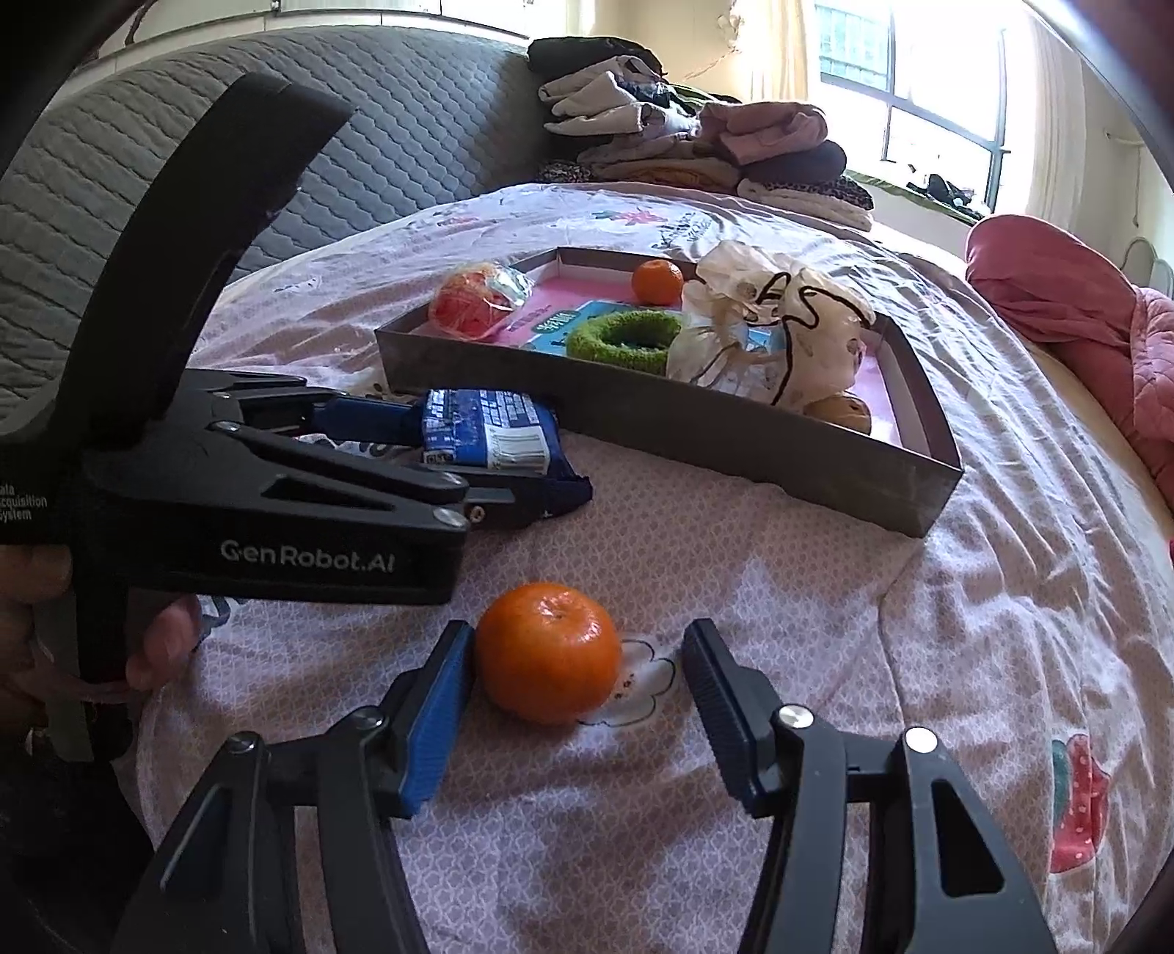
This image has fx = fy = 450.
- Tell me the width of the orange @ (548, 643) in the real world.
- 37 mm.
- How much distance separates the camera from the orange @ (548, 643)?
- 104 mm.
